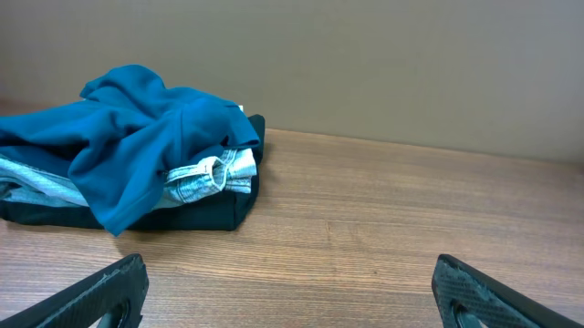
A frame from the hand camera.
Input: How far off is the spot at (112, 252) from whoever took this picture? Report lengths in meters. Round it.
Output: About 0.30 meters from the camera.
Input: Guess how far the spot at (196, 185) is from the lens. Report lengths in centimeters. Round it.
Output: Roughly 31 centimeters.
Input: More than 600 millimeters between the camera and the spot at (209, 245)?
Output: no
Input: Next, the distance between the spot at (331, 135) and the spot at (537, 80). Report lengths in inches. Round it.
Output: Close to 17 inches.
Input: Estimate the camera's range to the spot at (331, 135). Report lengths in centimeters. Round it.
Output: I'd say 64 centimeters.
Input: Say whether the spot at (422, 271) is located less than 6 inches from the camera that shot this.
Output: no
